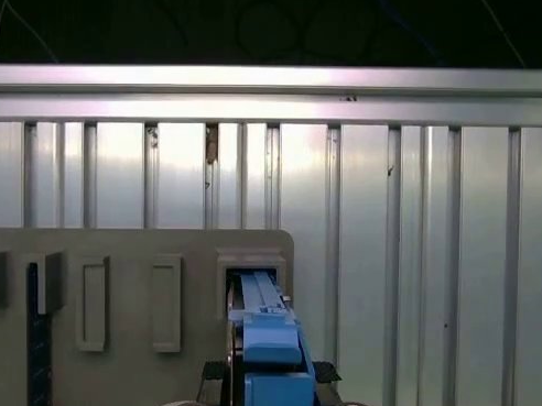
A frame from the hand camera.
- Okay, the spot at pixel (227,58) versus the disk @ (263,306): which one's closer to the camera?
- the disk @ (263,306)
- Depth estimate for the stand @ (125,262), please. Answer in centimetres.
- Depth: 27.1 centimetres.
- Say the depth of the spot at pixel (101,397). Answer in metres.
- Estimated at 0.271 metres.
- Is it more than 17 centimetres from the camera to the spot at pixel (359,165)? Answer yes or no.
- Yes.
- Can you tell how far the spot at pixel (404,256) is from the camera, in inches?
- Approximately 11.6 inches.
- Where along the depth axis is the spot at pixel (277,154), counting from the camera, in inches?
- It's 11.4 inches away.
